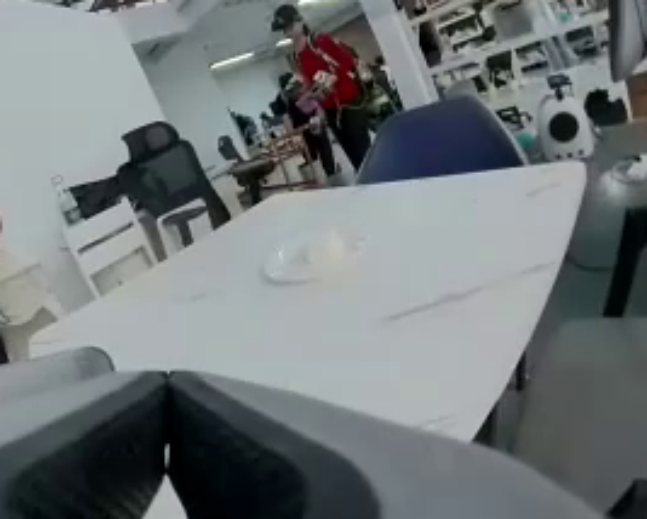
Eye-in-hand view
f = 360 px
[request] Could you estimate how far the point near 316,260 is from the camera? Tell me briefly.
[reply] 0.53 m, roughly.
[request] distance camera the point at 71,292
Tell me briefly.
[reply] Maybe 1.69 m.
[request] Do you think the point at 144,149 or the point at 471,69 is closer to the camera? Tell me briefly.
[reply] That would be the point at 144,149.
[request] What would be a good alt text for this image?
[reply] Tilted view over a gripper toward a white table in a busy indoor workspace.
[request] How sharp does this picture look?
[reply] Rather soft and blurry
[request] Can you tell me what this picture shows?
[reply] A gripper is in front of a white table with faint grey streaks, with chairs around it and a person in a red top and dark cap standing in the background of a cluttered room.
